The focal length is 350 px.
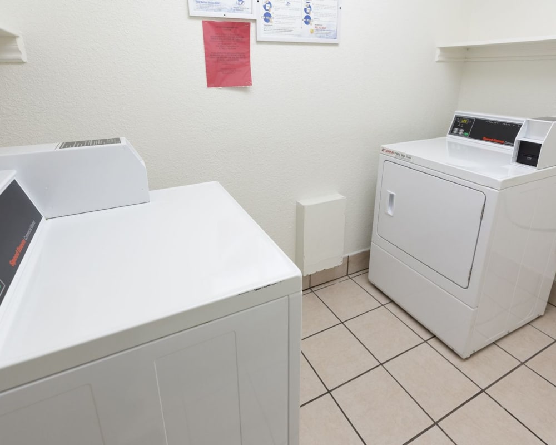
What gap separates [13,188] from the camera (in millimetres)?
902

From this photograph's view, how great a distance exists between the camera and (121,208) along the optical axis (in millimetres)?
1124

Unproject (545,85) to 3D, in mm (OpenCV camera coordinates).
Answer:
(1409, -723, 1839)

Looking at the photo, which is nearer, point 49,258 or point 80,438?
point 80,438

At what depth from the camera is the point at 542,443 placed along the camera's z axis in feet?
4.19

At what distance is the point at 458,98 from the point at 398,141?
0.56 metres

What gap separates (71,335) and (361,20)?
6.10 feet

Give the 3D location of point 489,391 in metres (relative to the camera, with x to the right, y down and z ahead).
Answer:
(0.90, 0.72, 1.48)

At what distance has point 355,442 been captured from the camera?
1.30 m

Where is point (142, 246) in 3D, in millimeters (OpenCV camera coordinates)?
(-343, 60, 884)

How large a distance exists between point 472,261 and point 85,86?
171cm

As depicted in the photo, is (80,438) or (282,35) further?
(282,35)

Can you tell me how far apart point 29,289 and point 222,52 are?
3.96 ft

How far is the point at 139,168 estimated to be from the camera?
1.13 meters

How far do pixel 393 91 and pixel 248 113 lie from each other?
91 centimetres

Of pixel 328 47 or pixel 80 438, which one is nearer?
pixel 80 438

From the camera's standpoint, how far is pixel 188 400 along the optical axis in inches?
28.8

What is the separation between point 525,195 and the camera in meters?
1.42

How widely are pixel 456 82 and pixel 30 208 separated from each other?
2.37m

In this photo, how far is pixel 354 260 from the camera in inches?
91.0

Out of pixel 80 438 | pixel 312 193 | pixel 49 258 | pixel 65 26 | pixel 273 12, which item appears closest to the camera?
pixel 80 438

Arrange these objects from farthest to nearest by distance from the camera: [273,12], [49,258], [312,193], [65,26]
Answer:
1. [312,193]
2. [273,12]
3. [65,26]
4. [49,258]

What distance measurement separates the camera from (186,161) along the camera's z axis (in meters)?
1.59
